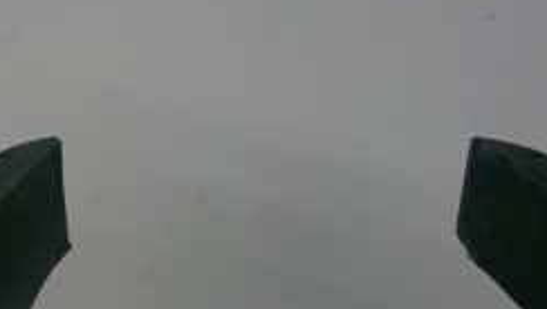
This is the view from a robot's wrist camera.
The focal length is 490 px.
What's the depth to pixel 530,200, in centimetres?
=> Around 8.4 centimetres.
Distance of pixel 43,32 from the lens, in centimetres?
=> Around 27.4 centimetres.
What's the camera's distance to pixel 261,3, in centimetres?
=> Around 28.8 centimetres.
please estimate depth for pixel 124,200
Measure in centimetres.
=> Around 22.4 centimetres.
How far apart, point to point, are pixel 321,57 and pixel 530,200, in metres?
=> Around 0.195 metres.
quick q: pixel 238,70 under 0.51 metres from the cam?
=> Yes.
